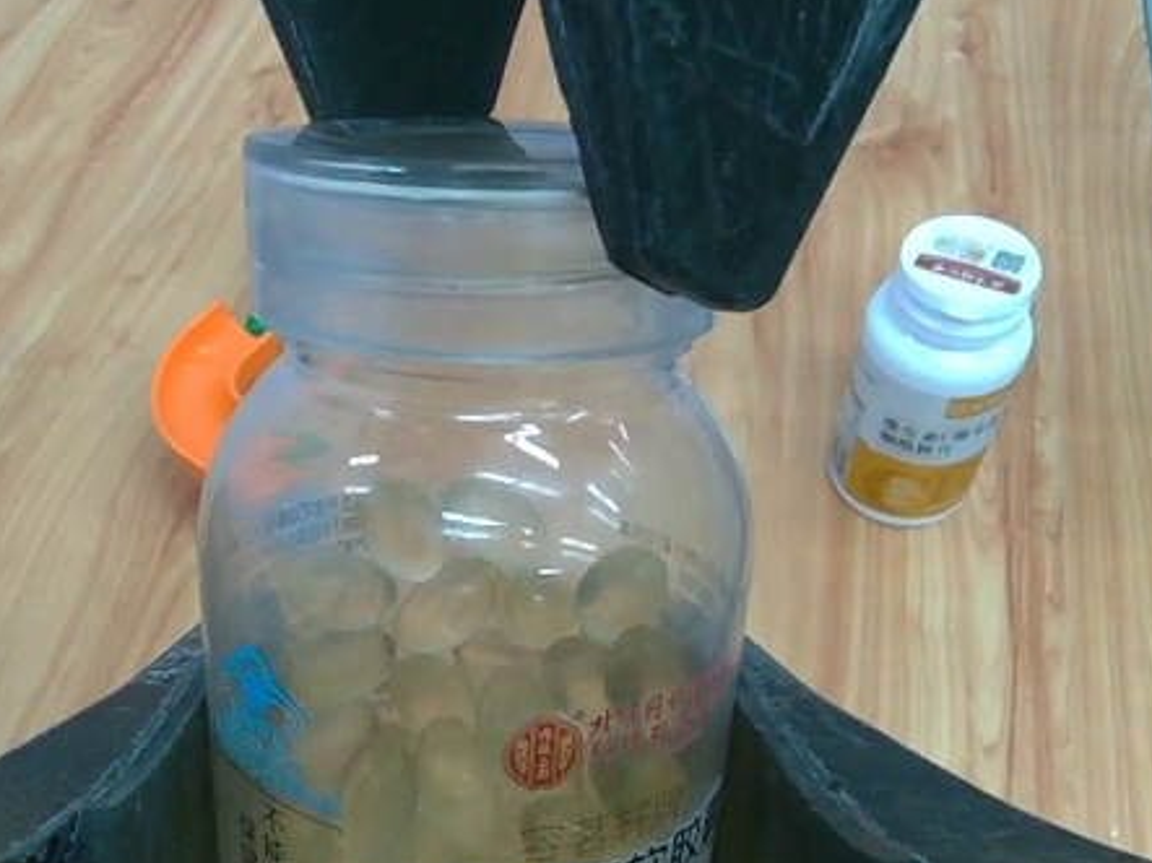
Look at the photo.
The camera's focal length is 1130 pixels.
What's the minimum gripper opening that fits around the pill bottle at (x=947, y=334)? Answer: Maybe 1.8in.
I need the length of the pill bottle at (x=947, y=334). Answer: It comes to about 4.3in.
Estimate the distance between the camera and the pill bottle at (x=947, y=334). Answer: About 12.9in from the camera.
